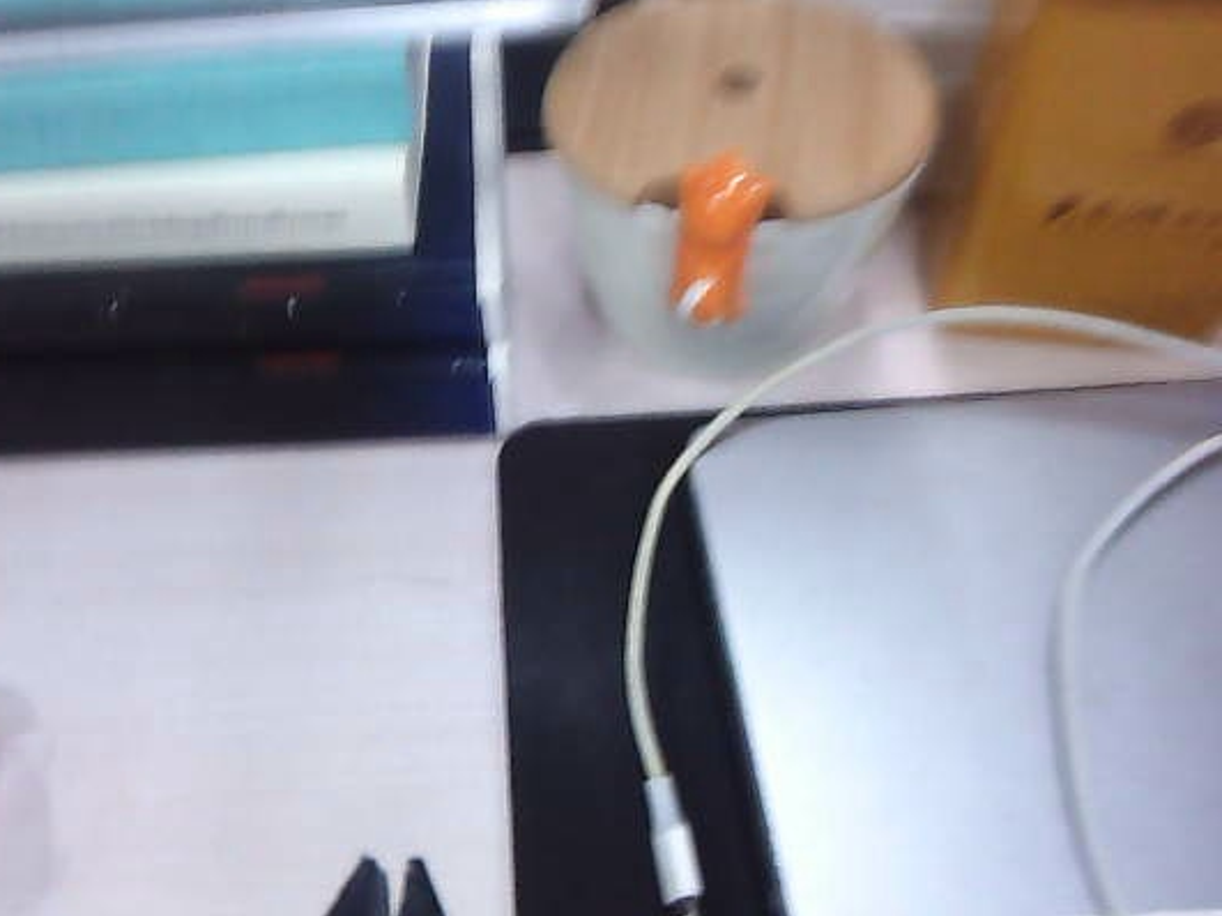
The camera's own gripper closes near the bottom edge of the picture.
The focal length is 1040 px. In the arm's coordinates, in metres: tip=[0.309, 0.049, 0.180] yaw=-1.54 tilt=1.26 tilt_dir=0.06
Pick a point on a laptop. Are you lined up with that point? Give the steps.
Laptop: pixel (891, 544)
Where the gripper would land if lowered straight down: below the image
Offset right in the image ≈ 0.095 m
Offset up in the image ≈ 0.124 m
Image right, in the arm's axes = (cos(yaw), sin(yaw)) = (cos(-1.54), sin(-1.54)) = (0.031, -1.000)
Image up, in the arm's axes = (-sin(yaw), cos(yaw)) = (1.000, 0.031)
Move = offset right × image right + offset up × image up = 0.095 × (0.031, -1.000) + 0.124 × (1.000, 0.031) = (0.127, -0.091) m
Target = tip + move = (0.309, 0.049) + (0.127, -0.091) = (0.436, -0.042) m
Distance to move = √(0.127² + (-0.091)²) = 0.156 m
Lined up (within 0.02 m)? 0.156 ≥ 0.02, so no
